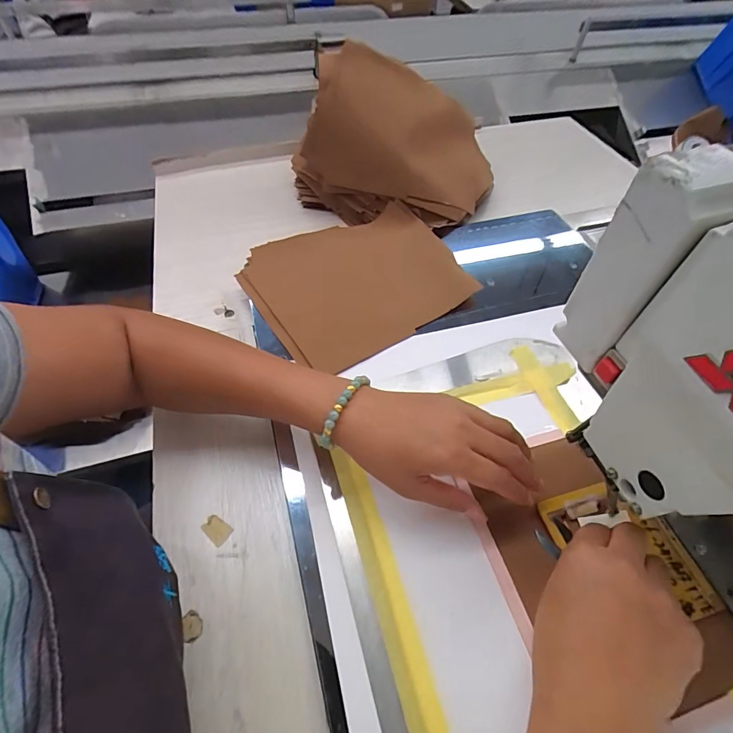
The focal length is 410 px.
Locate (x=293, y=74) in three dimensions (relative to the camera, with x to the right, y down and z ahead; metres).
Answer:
(-0.177, -0.709, 0.992)

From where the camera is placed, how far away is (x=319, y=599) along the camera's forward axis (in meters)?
0.30

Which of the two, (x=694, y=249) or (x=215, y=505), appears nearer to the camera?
(x=694, y=249)

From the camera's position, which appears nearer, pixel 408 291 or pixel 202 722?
pixel 202 722

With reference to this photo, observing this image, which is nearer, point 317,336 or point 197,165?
point 317,336

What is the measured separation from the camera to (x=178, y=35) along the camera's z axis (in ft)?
4.07

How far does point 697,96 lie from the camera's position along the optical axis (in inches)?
50.39

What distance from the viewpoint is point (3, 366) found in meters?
0.25

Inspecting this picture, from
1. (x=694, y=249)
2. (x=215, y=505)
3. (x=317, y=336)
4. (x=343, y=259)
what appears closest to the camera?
(x=694, y=249)

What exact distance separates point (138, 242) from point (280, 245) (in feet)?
1.55

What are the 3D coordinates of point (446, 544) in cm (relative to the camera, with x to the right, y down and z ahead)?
(6.3, 14.1, 32.2)

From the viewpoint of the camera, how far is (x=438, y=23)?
48.83 inches

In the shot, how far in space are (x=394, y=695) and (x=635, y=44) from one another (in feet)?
5.35

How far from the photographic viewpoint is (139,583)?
0.23m

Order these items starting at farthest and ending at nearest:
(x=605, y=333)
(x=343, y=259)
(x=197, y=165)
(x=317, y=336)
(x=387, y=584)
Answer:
(x=197, y=165), (x=343, y=259), (x=317, y=336), (x=387, y=584), (x=605, y=333)

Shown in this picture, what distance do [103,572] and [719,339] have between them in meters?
0.32

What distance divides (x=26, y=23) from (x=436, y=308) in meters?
2.53

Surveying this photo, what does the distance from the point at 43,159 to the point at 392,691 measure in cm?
123.0

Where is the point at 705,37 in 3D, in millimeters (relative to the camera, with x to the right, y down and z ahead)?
(979, -949, 1180)

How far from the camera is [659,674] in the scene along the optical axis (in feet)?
0.69

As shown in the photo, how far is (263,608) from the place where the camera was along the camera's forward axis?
315mm

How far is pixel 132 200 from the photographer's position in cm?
87.8

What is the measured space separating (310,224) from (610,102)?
3.418 feet
